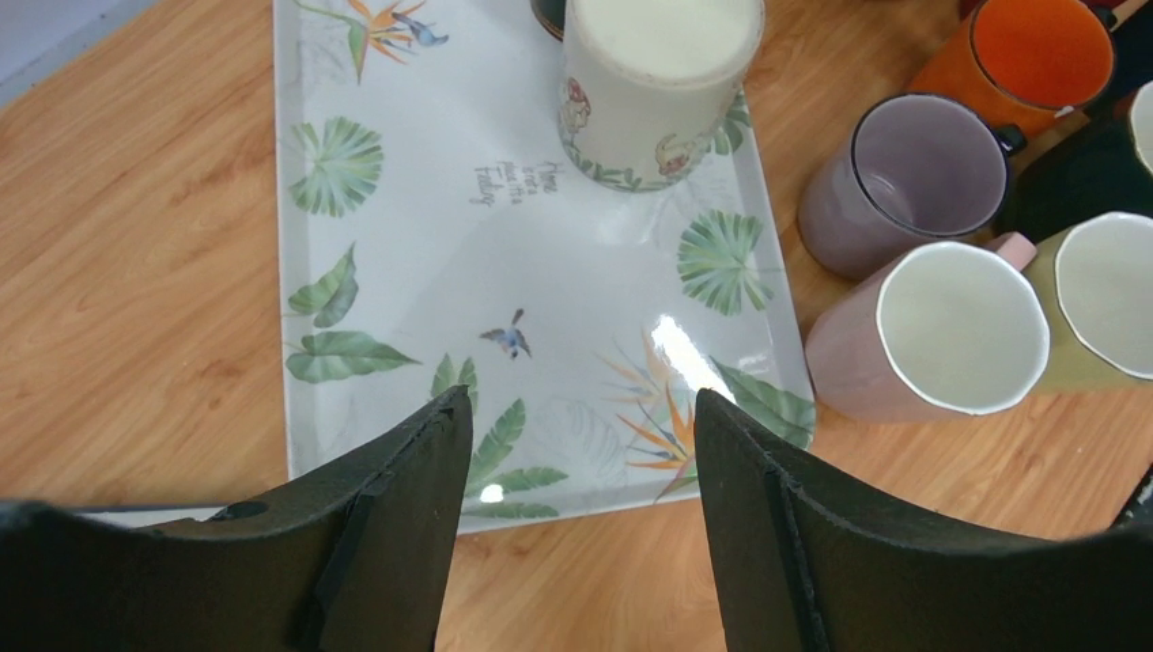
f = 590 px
Q: To bring the mug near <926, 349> to the white printed cup, should the robot move it toward the left or the right side of the image?
A: left
Q: In the robot's view, is the mug narrower than 0.035 metres? Answer yes or no.
A: no
Q: The white printed cup won't move. To reach it, does the tray near <541, 288> go up or down in the image?
A: up
